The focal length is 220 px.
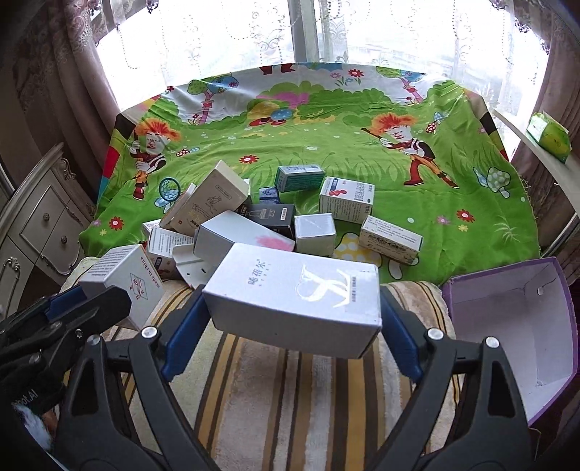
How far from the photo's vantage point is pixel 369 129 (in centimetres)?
46.1

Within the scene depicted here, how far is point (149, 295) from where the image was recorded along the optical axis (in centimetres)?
11.6

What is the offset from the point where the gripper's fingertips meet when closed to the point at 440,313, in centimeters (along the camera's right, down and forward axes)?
(13.4, 4.5, 3.1)

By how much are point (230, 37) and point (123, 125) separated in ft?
1.305

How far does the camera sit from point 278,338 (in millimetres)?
98

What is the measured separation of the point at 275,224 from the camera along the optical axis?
0.253m

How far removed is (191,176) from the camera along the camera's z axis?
0.409 metres

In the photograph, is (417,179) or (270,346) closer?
(270,346)

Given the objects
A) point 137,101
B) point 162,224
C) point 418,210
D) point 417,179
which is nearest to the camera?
point 162,224

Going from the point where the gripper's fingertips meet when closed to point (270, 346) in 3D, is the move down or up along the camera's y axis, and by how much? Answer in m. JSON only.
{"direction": "down", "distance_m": 0.045}

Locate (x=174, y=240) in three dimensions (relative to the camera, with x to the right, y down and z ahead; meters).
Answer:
(-0.138, 0.017, 0.232)

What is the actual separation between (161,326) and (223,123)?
575 mm

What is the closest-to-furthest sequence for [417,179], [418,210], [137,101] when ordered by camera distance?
[418,210]
[417,179]
[137,101]

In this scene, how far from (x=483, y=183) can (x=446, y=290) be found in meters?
0.231

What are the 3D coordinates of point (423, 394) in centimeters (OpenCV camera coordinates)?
(3.7, 4.8, 4.1)

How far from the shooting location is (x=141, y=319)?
0.340ft

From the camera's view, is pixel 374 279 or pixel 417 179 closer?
pixel 374 279

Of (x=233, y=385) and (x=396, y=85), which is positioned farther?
(x=396, y=85)

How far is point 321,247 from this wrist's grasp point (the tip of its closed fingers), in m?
0.124

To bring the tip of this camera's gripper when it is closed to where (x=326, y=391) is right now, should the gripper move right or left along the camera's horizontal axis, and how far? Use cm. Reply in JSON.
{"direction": "right", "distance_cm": 1.8}

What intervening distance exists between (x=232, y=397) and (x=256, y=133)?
0.520 m

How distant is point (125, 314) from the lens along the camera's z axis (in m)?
0.087

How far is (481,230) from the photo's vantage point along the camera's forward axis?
25.4cm

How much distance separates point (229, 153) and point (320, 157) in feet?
0.643

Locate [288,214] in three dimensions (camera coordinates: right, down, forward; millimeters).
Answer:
(-6, -12, 261)

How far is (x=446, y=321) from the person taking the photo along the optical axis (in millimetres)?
154

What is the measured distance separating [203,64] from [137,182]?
18.45 inches
